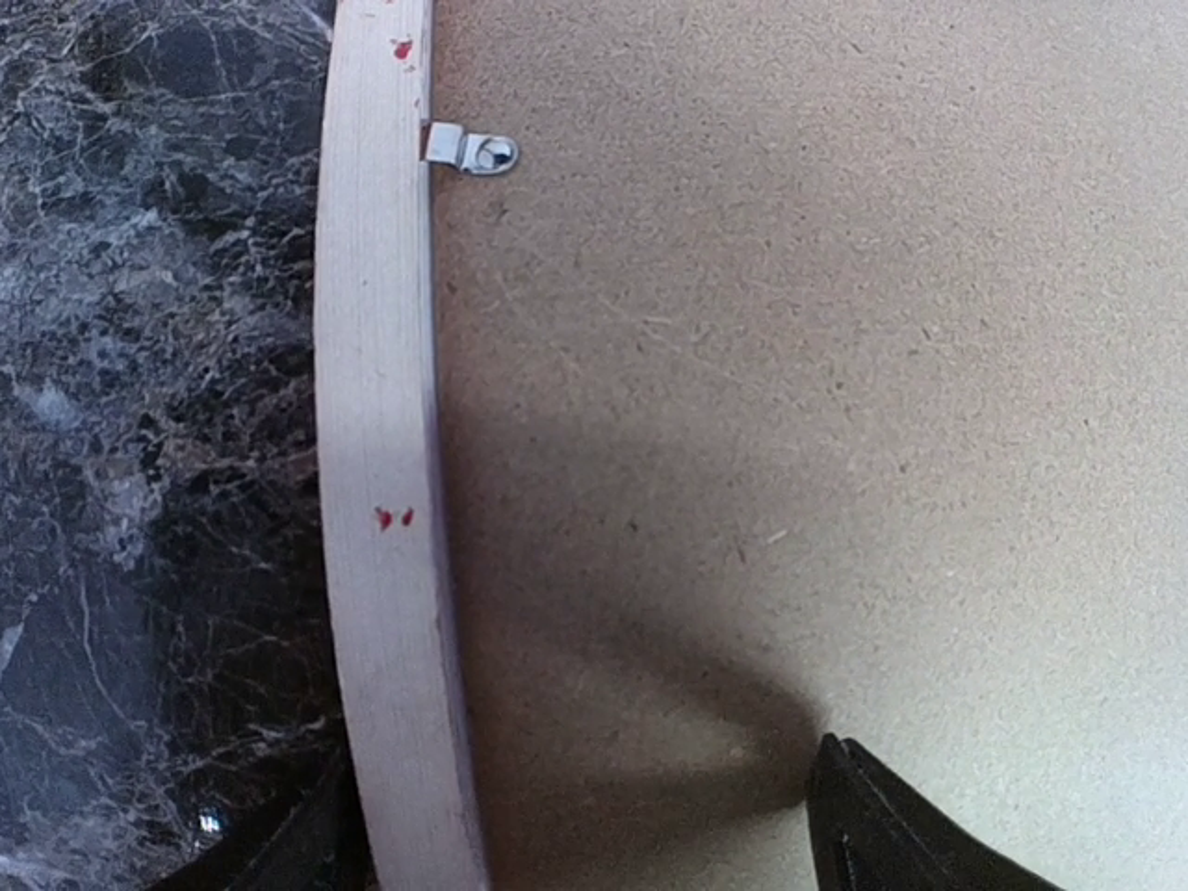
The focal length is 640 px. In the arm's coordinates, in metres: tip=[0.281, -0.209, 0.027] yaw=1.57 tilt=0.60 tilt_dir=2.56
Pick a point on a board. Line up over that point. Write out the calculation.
Board: at (374, 273)
Going straight down, the gripper lands at: (567, 758)
Error right in the picture ≈ -0.033 m
Error up in the picture ≈ 0.081 m
Picture right, in the arm's axes = (cos(yaw), sin(yaw)) = (cos(1.57), sin(1.57)) = (0.001, 1.000)
Picture up, in the arm's axes = (-sin(yaw), cos(yaw)) = (-1.000, 0.001)
Move = error right × picture right + error up × picture up = -0.033 × (0.001, 1.000) + 0.081 × (-1.000, 0.001) = (-0.081, -0.033) m
Target = tip + move = (0.281, -0.209) + (-0.081, -0.033) = (0.200, -0.242) m
Distance to move = √((-0.081)² + (-0.033)²) = 0.087 m
Lined up before the move (within 0.02 m)? 0.087 ≥ 0.02, so no
